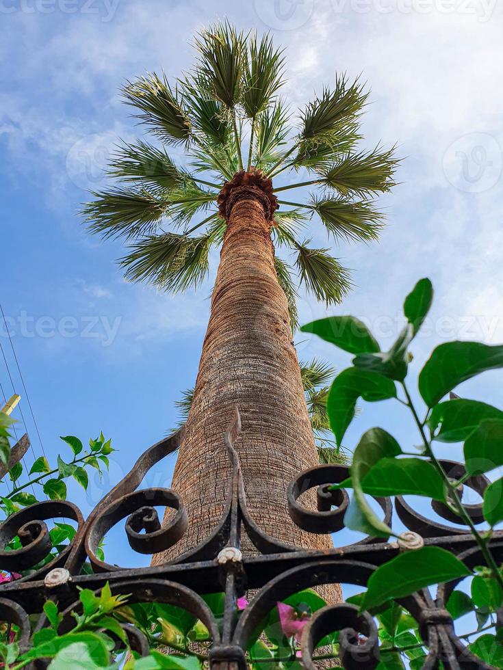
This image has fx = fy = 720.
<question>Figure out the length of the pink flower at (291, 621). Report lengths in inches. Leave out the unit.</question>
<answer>1.8</answer>
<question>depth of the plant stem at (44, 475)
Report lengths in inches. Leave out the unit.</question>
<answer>44.9</answer>
